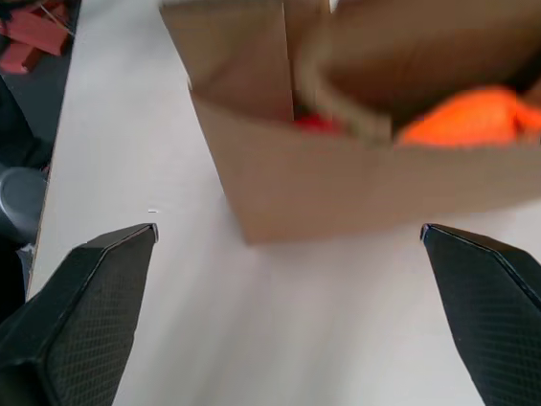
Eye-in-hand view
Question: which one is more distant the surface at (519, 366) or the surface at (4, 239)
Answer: the surface at (4, 239)

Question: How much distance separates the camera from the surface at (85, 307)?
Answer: 62 mm

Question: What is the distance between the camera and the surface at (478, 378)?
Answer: 78 mm

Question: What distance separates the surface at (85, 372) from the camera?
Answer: 62 mm

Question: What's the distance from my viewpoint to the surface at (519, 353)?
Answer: 65 mm

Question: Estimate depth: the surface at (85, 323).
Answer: 62 mm

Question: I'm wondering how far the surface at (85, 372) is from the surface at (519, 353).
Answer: 73 mm

